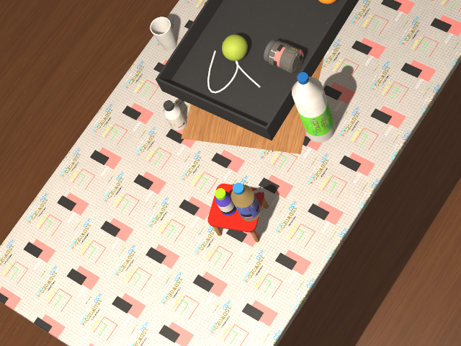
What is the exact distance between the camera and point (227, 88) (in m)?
3.677

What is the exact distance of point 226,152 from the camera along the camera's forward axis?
141.25 inches

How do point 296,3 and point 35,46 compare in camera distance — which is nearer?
point 296,3

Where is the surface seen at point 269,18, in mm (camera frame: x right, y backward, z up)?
(119, -3749, 477)

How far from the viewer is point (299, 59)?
3.616 meters

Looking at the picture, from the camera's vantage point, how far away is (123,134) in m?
3.694

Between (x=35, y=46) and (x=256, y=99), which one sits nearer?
(x=256, y=99)

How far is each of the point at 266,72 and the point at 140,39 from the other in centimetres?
104.4

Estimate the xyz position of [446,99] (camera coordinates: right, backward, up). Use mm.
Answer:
(746, -4197, 255)

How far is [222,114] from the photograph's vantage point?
3602 millimetres

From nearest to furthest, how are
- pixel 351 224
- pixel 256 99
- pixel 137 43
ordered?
pixel 351 224, pixel 256 99, pixel 137 43

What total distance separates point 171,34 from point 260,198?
646 millimetres

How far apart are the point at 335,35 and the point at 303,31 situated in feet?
0.339

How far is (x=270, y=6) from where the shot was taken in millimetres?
3767

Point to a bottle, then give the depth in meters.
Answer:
[225, 202], 3.320 meters

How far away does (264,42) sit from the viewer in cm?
371.6

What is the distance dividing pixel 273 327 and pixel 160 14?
1.698 m

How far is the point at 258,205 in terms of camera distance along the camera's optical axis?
3347 mm
